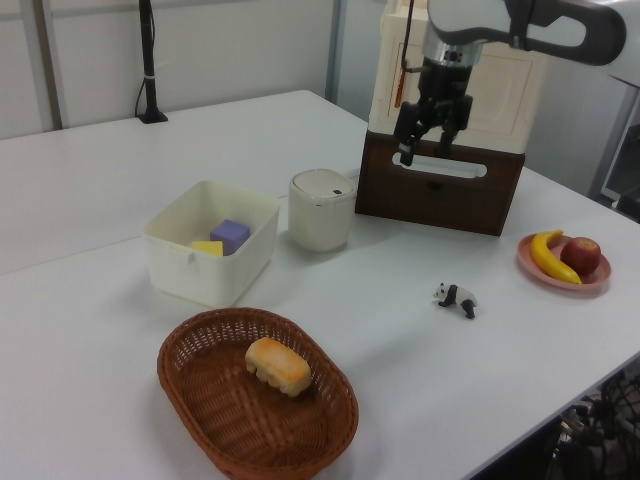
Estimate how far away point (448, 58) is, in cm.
88.1
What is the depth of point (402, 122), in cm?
93.6
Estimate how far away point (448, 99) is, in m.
0.920
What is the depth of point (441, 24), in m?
0.754
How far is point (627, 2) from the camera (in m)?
0.620
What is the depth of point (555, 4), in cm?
65.0
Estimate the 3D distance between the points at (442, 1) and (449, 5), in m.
0.012
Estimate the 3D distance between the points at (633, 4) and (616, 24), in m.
0.027
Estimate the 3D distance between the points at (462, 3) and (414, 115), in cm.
22.2
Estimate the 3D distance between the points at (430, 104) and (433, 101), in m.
0.007
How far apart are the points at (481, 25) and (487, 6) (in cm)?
2.2
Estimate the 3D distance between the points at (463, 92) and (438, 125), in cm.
6.9
